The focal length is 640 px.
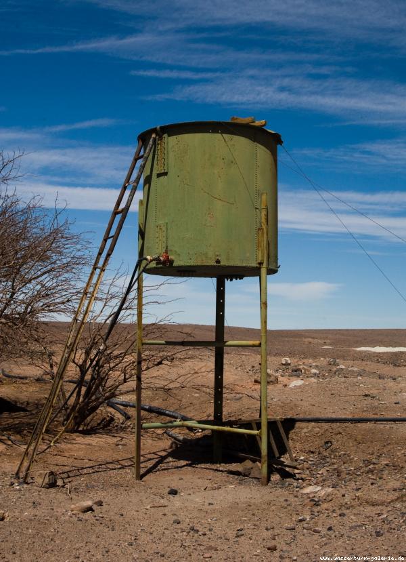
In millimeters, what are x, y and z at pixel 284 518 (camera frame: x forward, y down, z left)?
(6941, 2596, -891)

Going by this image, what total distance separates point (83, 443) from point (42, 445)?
2.37ft

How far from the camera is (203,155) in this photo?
27.7 feet

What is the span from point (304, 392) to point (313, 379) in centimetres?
144

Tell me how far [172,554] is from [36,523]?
5.11 feet

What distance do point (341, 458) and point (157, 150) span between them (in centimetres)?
507

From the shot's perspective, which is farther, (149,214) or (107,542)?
(149,214)

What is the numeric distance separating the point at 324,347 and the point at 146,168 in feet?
69.7

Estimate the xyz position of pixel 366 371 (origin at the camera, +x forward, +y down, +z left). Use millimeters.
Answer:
(15812, 2258, -4069)

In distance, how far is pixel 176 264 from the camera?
8469 mm

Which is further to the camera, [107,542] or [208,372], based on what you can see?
[208,372]

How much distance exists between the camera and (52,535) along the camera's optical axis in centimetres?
627

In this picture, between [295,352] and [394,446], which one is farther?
[295,352]

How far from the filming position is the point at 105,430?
11.6 metres

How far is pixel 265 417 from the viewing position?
842 centimetres

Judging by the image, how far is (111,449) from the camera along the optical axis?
1026 cm

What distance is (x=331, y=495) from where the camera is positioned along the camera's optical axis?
7.67 m

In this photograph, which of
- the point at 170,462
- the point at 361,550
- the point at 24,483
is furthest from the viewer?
the point at 170,462

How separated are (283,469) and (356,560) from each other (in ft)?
11.1

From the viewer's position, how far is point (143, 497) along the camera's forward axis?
25.4ft

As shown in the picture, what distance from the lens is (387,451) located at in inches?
350

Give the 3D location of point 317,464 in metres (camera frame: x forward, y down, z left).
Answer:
(9.12, 2.63, -1.64)

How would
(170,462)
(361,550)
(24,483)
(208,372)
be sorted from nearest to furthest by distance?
(361,550)
(24,483)
(170,462)
(208,372)
